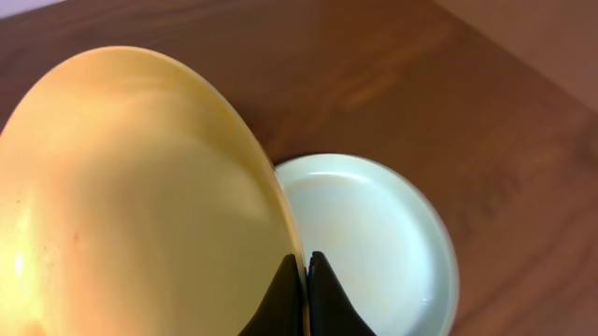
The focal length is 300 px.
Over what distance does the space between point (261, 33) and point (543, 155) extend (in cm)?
36.8

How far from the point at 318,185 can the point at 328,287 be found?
0.708ft

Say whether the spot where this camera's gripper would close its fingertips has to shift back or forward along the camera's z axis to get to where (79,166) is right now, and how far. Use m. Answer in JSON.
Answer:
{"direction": "forward", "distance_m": 0.066}

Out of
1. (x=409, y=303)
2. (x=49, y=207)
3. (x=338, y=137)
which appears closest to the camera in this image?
(x=49, y=207)

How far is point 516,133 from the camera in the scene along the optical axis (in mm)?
349

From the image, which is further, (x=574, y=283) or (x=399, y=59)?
(x=399, y=59)

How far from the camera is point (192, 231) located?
136mm

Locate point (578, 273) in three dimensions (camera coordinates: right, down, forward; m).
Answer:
(0.255, 0.096, 0.272)

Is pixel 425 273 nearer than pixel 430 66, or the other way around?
pixel 425 273

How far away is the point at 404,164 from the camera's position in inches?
12.36

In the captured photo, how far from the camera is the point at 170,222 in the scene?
142mm

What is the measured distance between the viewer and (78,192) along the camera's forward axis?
0.161 metres

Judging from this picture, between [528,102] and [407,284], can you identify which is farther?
[528,102]

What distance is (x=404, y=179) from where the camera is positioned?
28.1cm

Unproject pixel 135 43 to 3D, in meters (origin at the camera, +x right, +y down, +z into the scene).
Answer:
(-0.199, -0.152, 0.371)

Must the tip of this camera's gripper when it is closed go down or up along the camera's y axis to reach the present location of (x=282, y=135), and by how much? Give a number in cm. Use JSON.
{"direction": "up", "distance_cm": 6.8}

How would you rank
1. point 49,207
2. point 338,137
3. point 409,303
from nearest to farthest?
point 49,207 → point 409,303 → point 338,137

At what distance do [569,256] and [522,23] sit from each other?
0.311m

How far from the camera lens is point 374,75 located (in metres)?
0.377

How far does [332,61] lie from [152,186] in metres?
0.301

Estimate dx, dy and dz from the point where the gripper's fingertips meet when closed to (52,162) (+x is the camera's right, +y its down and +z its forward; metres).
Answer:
(-0.130, -0.037, 0.066)

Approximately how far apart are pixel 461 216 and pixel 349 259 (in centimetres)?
12.2

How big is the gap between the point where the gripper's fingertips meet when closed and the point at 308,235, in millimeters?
172

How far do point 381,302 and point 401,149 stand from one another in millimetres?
157

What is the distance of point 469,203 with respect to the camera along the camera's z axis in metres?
0.299

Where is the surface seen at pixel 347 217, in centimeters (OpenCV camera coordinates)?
(4.6, 4.6, 27.6)

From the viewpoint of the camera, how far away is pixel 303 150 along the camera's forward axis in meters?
0.313
